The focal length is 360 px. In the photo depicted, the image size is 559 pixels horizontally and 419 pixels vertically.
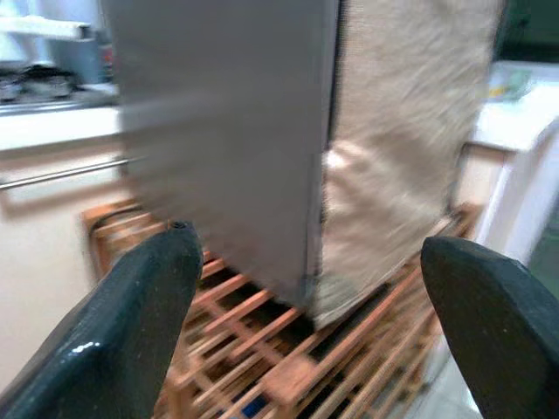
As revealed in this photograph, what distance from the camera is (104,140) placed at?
58.6cm

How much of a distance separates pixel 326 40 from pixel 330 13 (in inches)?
0.77

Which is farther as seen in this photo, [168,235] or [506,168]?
[506,168]

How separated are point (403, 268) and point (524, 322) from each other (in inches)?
17.98

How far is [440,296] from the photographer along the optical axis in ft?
0.300

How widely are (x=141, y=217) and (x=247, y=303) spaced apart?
0.287 meters

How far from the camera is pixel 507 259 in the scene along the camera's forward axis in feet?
0.250

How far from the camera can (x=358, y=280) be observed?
41.5 cm

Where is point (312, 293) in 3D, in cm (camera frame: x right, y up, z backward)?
(3.4, -9.4, -39.7)

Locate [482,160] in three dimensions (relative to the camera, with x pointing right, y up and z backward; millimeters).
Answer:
(398, 98, -700)

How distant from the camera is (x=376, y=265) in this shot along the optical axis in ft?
1.402

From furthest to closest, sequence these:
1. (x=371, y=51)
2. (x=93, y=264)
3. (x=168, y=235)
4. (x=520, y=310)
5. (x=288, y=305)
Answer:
(x=93, y=264), (x=288, y=305), (x=371, y=51), (x=168, y=235), (x=520, y=310)

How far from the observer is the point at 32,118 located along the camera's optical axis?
501 millimetres

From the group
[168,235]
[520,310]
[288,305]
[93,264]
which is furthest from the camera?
[93,264]

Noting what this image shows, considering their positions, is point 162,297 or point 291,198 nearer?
point 162,297

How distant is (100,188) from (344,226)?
448mm

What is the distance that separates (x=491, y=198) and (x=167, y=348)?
2.554 ft

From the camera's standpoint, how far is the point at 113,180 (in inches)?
24.35

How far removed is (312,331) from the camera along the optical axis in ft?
1.387

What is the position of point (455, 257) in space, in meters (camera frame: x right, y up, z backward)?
(0.042, -0.012, -0.085)

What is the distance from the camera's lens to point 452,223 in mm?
622

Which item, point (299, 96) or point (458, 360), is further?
point (299, 96)

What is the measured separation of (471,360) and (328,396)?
471mm
